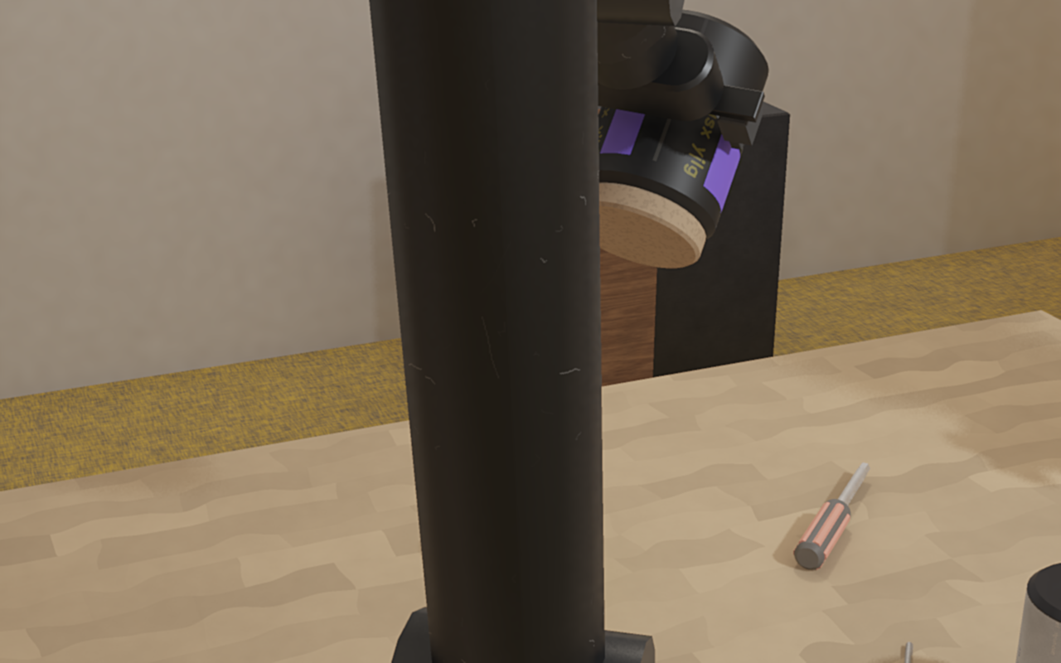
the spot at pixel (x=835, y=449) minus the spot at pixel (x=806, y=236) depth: -2.9 m.
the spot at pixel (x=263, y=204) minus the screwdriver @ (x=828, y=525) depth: 2.5 m.
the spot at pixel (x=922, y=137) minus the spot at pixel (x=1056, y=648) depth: 3.4 m.
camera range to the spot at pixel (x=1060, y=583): 0.9 m.
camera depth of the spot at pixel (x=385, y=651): 1.0 m.
